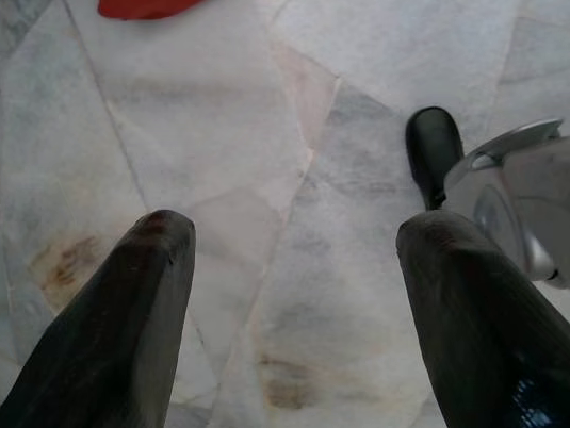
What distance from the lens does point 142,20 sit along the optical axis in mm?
586

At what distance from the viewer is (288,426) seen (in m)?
0.729

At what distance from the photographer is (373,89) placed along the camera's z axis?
578 millimetres

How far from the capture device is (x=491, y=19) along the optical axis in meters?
0.539

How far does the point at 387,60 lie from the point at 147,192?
1.289 feet

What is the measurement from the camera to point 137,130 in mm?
629

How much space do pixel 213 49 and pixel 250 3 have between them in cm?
7.8

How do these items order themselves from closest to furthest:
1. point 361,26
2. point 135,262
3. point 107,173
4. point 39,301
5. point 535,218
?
point 135,262
point 535,218
point 361,26
point 107,173
point 39,301

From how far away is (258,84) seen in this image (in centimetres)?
59.4

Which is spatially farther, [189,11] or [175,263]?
[189,11]

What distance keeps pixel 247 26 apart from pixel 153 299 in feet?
1.891

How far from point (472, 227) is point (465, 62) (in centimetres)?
54.5

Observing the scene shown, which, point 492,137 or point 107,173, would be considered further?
point 107,173

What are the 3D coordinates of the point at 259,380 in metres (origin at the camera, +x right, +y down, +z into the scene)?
(-0.043, 0.274, 0.714)

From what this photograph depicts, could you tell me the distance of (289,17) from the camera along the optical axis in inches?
22.30

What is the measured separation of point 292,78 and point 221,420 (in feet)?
1.884

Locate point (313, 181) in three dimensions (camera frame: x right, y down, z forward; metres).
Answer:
(0.040, -0.047, 0.620)

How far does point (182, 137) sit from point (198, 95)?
6.6 centimetres

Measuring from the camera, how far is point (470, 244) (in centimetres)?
7.8

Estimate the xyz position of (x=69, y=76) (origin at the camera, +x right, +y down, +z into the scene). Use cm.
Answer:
(-32.0, -20.5, 62.0)

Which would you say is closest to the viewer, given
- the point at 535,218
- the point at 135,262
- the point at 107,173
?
the point at 135,262

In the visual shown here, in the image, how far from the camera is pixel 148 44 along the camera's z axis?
1.954 feet

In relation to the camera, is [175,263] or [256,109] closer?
[175,263]
